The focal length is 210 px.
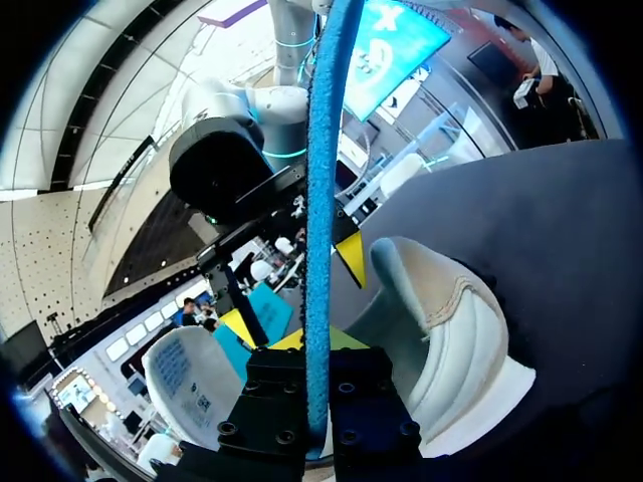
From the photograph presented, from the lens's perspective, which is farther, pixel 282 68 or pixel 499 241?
pixel 282 68

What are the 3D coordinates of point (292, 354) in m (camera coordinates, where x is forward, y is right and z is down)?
(0.082, -0.011, 0.046)

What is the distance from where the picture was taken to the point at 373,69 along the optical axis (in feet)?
3.493

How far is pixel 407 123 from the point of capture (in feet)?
11.205

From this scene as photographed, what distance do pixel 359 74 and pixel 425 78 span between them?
67.83 inches

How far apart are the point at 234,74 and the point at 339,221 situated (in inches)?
255.00

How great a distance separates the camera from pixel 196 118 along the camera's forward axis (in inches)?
6.99

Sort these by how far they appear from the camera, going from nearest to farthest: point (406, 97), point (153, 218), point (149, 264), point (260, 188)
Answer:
point (260, 188) → point (406, 97) → point (153, 218) → point (149, 264)

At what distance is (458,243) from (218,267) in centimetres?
27.6

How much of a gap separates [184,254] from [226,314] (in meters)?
8.127

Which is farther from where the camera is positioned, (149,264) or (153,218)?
(149,264)

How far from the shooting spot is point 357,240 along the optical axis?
140 mm

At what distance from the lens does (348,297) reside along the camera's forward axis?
40.9cm

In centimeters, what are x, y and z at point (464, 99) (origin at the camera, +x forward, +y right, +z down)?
(110.3, 117.3, -118.3)

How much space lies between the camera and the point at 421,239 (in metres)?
0.336

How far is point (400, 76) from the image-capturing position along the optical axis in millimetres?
1023

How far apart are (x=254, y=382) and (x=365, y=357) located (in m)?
0.045

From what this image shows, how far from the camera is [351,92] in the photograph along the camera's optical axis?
123.3 cm

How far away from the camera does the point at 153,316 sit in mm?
5210

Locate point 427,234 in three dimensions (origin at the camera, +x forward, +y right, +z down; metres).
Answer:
(0.331, 0.185, -0.020)

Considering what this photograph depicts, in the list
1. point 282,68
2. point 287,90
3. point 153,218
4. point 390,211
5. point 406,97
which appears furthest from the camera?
point 153,218

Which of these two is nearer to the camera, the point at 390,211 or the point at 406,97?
the point at 390,211

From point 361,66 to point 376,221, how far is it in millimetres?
1242
